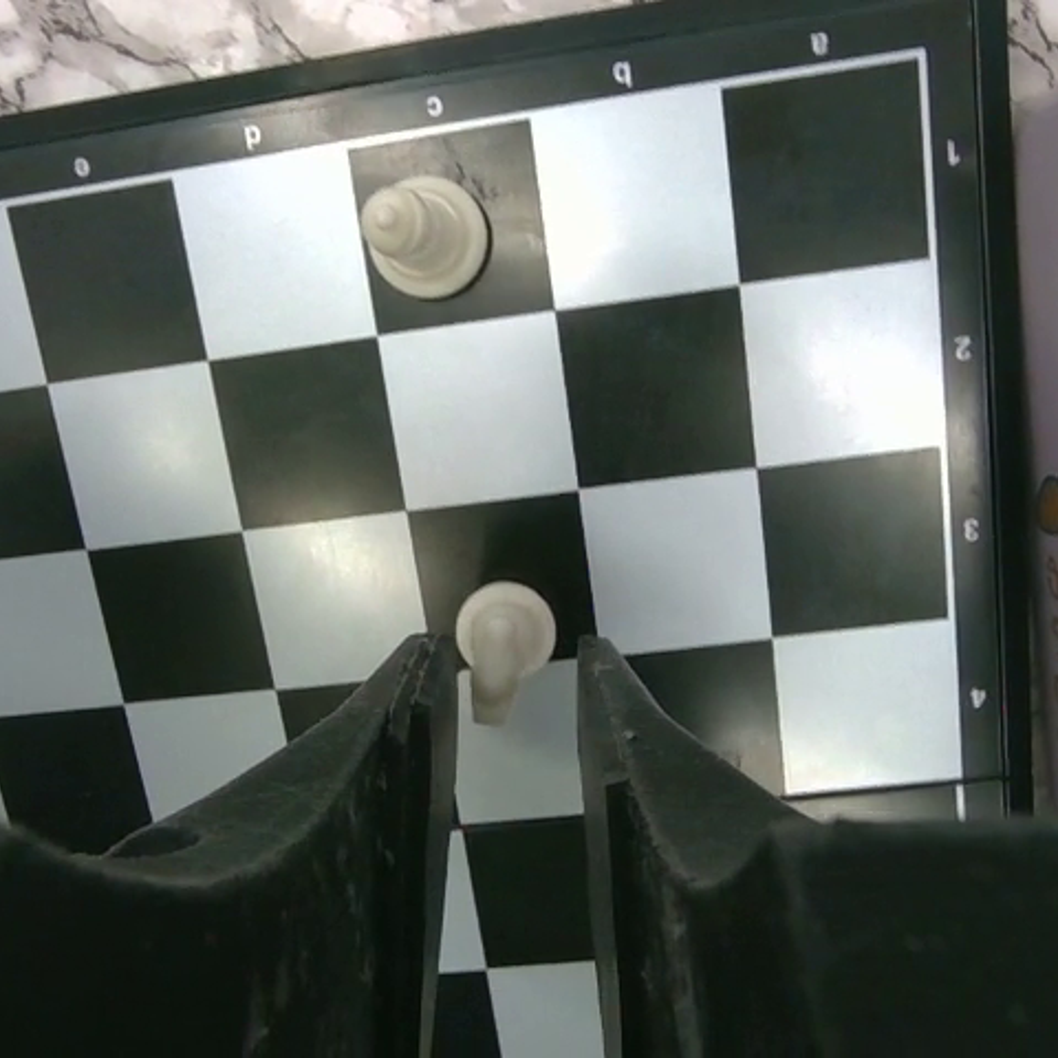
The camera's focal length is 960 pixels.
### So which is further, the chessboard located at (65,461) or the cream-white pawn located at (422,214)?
chessboard

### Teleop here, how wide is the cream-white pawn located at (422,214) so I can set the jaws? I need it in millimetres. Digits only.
19

